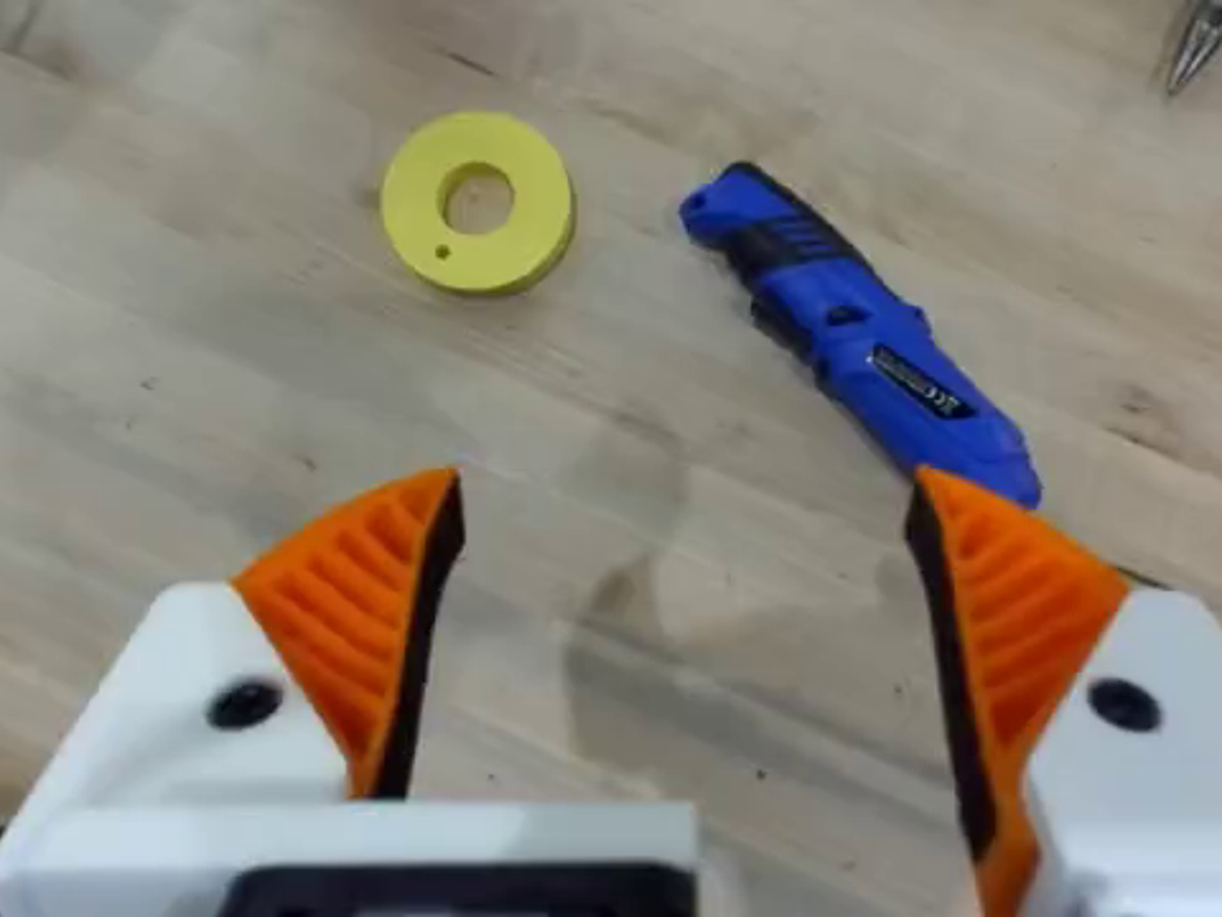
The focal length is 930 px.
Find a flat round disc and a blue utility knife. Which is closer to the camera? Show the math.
Flat round disc: pixel (479, 202), depth ≈ 45.1 cm
Blue utility knife: pixel (859, 332), depth ≈ 40.6 cm
Depths: 40.6 < 45.1
Closer to the camera: blue utility knife
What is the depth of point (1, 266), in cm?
44.8
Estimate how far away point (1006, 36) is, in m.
0.471
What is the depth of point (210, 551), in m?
0.428
